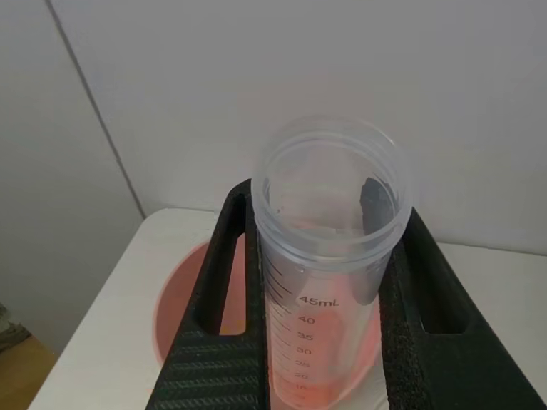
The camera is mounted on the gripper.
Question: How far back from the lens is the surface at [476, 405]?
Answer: 65 millimetres, roughly.

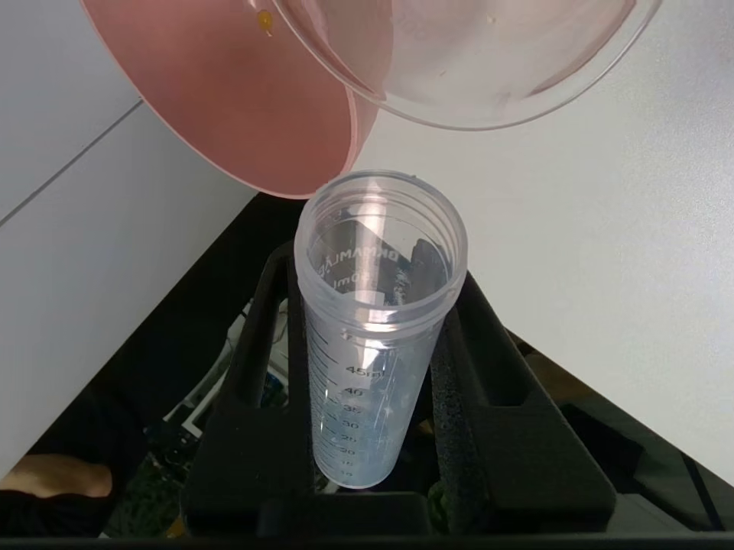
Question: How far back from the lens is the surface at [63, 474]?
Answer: 827 millimetres, roughly.

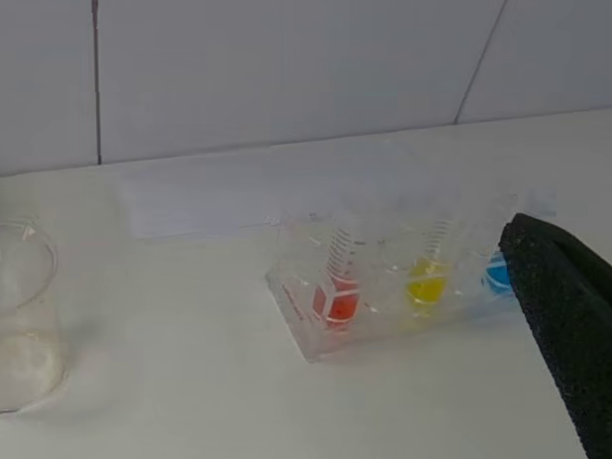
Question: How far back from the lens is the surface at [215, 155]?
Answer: 628 millimetres, roughly.

